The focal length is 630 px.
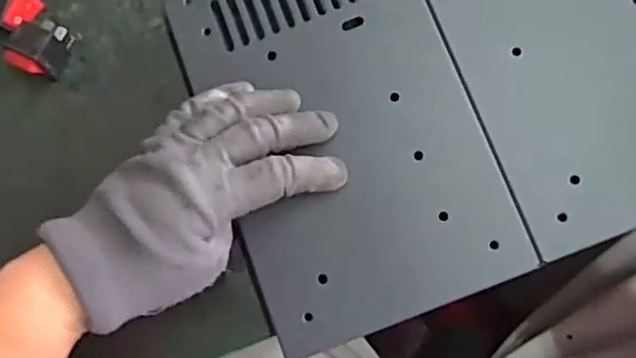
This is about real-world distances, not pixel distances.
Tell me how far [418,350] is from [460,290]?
299mm

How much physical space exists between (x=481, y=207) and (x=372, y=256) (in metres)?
0.066

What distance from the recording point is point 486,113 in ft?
1.164

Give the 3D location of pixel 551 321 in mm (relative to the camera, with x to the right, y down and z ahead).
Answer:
(204, 124, 553)

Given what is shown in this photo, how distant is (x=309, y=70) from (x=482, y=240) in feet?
0.460

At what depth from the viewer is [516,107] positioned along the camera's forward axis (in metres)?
0.354

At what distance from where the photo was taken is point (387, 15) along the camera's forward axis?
1.216ft

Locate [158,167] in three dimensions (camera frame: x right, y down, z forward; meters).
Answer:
(-0.080, -0.006, 0.323)

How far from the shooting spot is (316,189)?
34.3 cm

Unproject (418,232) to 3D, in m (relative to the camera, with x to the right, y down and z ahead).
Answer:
(0.056, 0.029, 0.354)

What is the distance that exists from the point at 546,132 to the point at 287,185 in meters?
0.149

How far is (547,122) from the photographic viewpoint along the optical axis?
1.151 ft

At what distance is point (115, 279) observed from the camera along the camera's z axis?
0.304 m

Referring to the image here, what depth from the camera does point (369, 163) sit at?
360 mm

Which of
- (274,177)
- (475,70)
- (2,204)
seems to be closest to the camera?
(274,177)

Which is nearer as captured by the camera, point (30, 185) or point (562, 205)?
point (562, 205)

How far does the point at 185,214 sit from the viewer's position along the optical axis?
0.311m

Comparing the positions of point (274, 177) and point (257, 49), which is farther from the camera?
point (257, 49)

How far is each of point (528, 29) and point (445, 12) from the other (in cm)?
4.9

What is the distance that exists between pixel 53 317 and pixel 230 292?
0.103m

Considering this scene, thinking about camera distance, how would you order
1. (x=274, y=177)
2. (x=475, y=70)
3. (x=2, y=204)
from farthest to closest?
(x=2, y=204), (x=475, y=70), (x=274, y=177)

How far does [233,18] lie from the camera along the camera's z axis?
1.257ft
